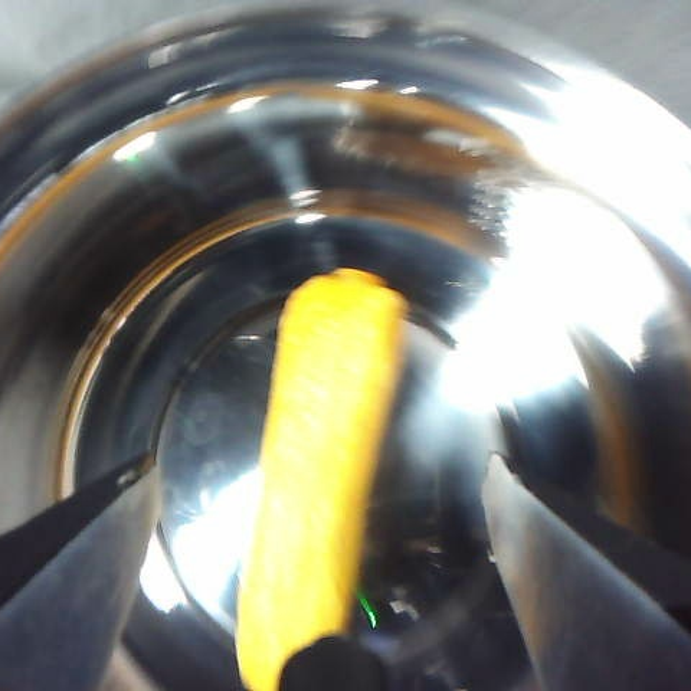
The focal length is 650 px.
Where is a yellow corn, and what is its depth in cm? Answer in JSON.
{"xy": [324, 432], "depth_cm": 19.6}
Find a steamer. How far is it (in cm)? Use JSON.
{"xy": [22, 288], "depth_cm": 19.5}
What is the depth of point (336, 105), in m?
0.193
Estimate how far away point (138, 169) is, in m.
0.202
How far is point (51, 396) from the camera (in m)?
0.217
